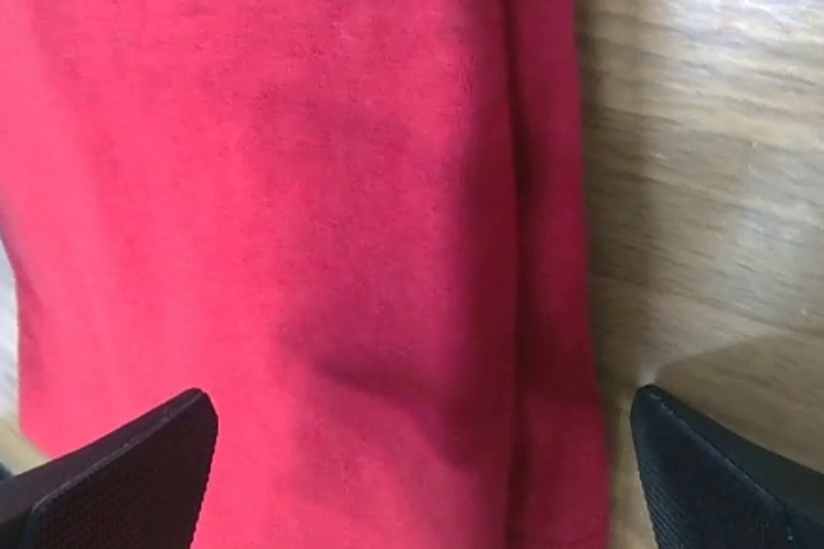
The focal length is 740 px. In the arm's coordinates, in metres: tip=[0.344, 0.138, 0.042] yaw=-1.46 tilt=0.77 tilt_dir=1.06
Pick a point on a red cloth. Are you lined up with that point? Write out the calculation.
Red cloth: pixel (262, 89)
Where the gripper would land if lowered straight down: (421, 401)
Error right in the picture ≈ -0.043 m
Error up in the picture ≈ 0.057 m
Picture right, in the arm's axes = (cos(yaw), sin(yaw)) = (cos(-1.46), sin(-1.46)) = (0.111, -0.994)
Picture up, in the arm's axes = (-sin(yaw), cos(yaw)) = (0.994, 0.111)
Move = error right × picture right + error up × picture up = -0.043 × (0.111, -0.994) + 0.057 × (0.994, 0.111) = (0.052, 0.049) m
Target = tip + move = (0.344, 0.138) + (0.052, 0.049) = (0.396, 0.187) m
Distance to move = √(0.052² + 0.049²) = 0.071 m
Lined up (within 0.02 m)? 0.071 ≥ 0.02, so no
